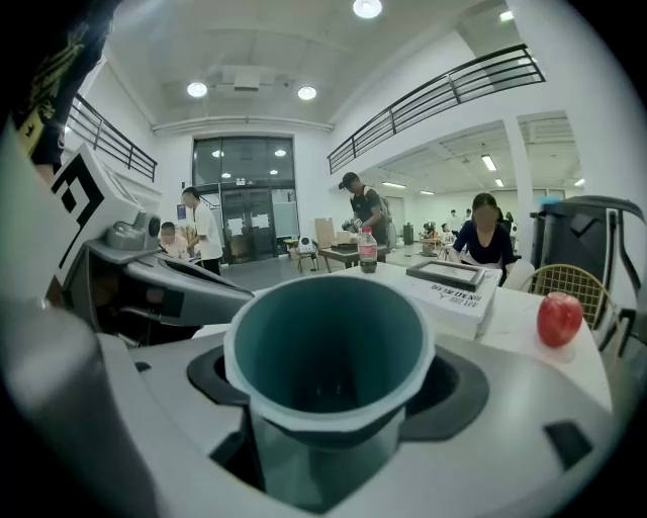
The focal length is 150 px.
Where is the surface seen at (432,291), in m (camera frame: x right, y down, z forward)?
(0.182, 0.062, 0.233)

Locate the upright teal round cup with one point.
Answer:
(330,349)

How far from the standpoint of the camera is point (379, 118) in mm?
2930

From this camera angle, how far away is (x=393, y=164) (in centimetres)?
330.4

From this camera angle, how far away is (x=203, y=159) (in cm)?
376.6

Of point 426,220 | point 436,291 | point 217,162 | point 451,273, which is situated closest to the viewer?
point 436,291

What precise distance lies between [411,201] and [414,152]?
169.14 inches

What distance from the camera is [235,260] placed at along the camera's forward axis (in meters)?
4.781

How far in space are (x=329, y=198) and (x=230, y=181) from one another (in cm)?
357.7

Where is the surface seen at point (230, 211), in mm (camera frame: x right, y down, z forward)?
(-3225, -1485, 4490)

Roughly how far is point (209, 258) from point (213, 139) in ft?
17.758

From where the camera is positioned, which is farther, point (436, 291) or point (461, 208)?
point (461, 208)

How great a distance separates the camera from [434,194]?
5.438 metres

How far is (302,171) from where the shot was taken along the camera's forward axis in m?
5.087

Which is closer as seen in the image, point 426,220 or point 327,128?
point 327,128

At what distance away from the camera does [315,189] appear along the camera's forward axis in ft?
17.717

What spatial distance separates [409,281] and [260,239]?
543.9 cm

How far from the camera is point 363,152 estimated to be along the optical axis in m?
3.639
